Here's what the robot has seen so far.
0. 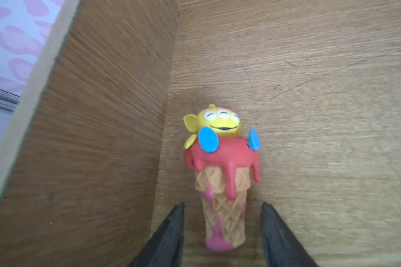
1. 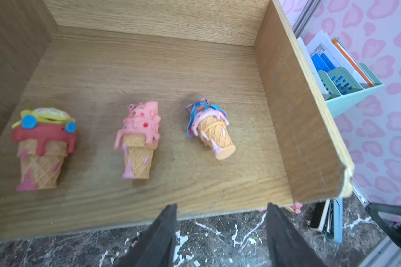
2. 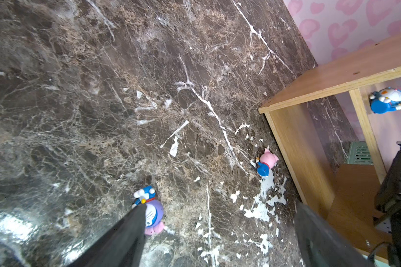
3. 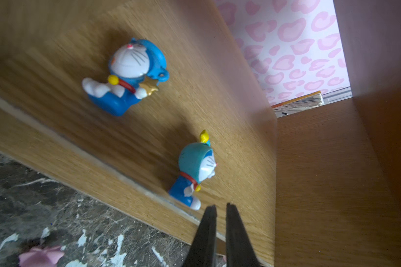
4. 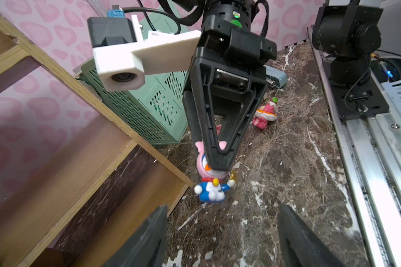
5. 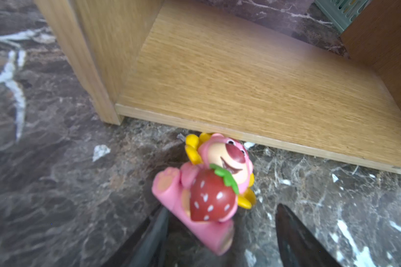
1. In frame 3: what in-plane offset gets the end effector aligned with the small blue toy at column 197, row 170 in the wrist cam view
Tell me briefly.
Jog 1.7 cm left and 0.8 cm up.
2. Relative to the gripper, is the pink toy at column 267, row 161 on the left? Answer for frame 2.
No
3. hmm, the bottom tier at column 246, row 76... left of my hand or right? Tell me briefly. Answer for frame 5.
Going by the photo, right.
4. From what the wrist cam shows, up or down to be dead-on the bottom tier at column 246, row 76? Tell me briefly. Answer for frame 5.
Move the hand up.
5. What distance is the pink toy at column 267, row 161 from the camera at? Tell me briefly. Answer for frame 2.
Roughly 31.7 cm.
